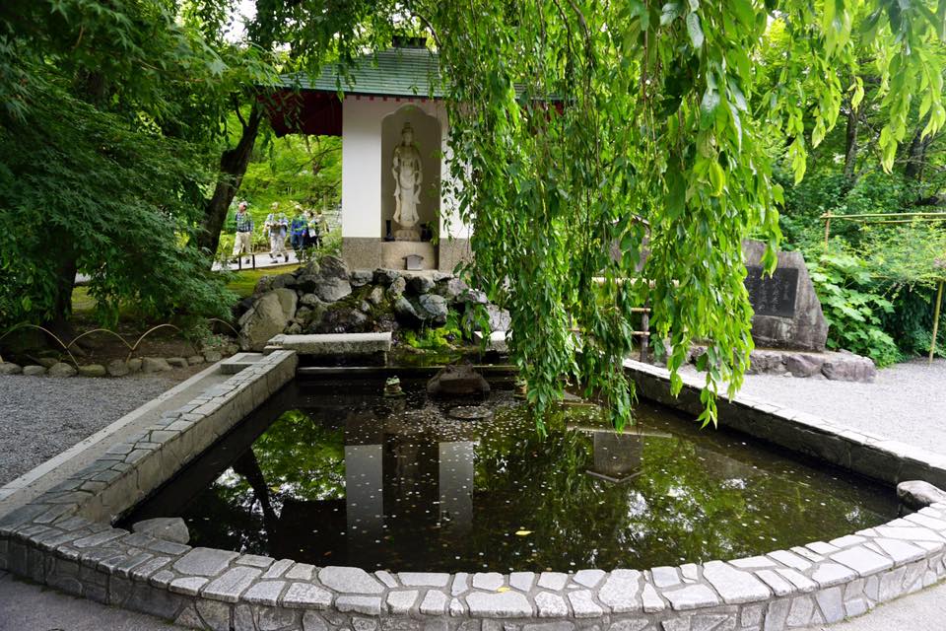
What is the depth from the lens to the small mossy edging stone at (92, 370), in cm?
726.2
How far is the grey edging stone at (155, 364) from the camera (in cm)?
765.2
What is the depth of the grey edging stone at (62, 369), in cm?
719.5
